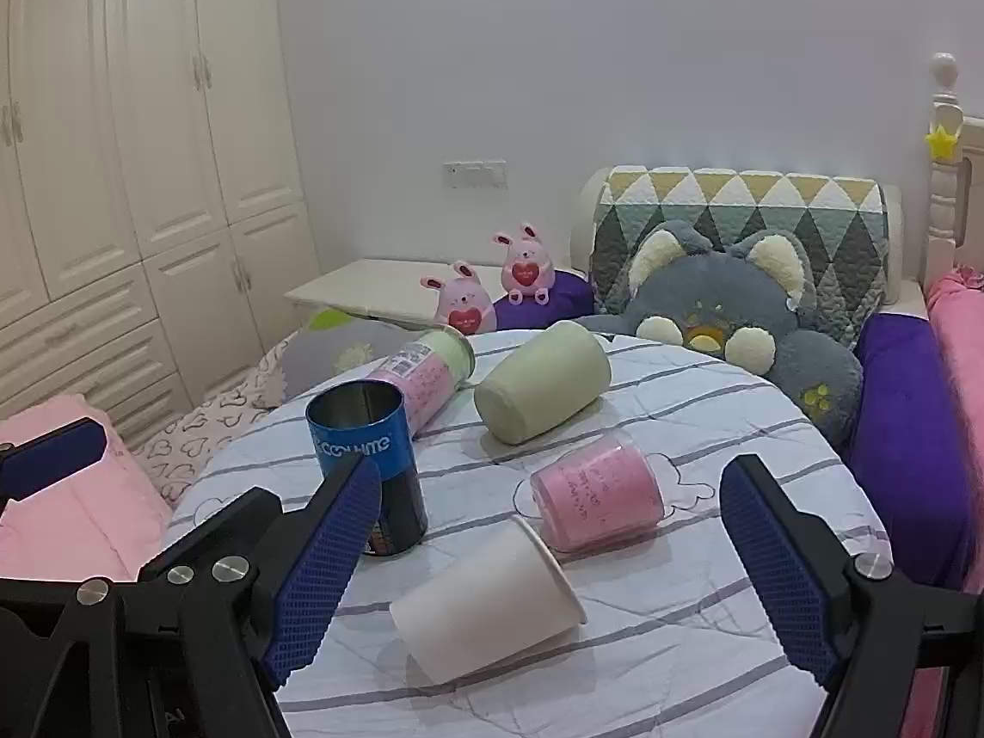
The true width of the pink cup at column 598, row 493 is 7.1 centimeters.
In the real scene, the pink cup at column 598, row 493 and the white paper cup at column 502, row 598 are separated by 9.2 centimeters, point to point.
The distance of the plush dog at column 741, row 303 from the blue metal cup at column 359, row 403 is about 74.0 centimeters.
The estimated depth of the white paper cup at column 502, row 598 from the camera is 22.6 centimeters.
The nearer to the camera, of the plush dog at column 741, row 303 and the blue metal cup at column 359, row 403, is the blue metal cup.
